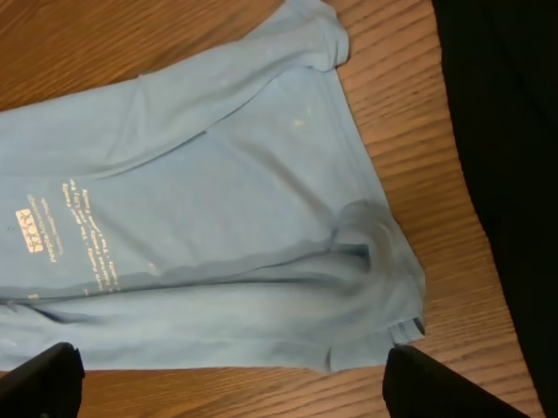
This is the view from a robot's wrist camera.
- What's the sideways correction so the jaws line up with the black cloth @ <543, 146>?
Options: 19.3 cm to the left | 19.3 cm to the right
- 19.3 cm to the right
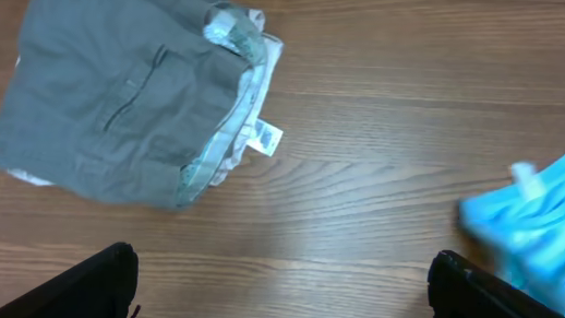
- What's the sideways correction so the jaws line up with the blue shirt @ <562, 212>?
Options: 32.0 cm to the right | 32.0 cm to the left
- 32.0 cm to the right
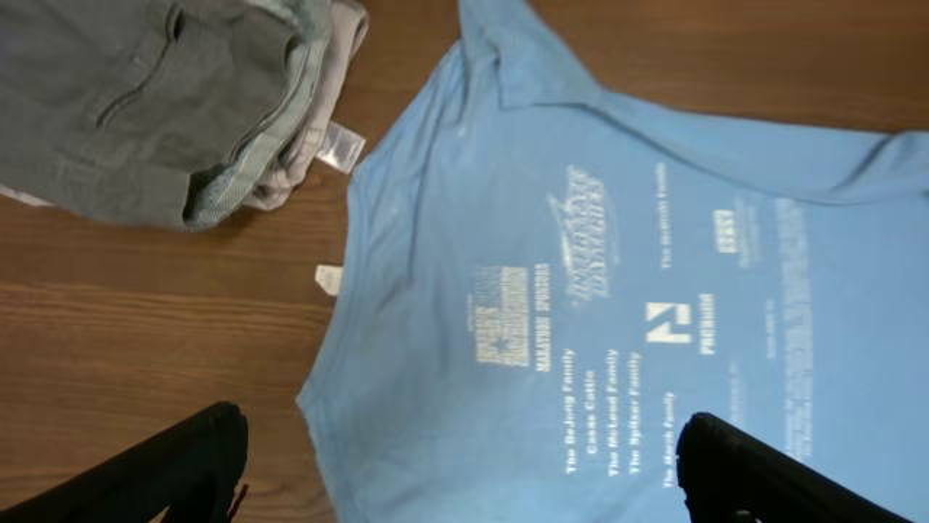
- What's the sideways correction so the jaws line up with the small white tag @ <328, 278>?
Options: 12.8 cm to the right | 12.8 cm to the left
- 12.8 cm to the left
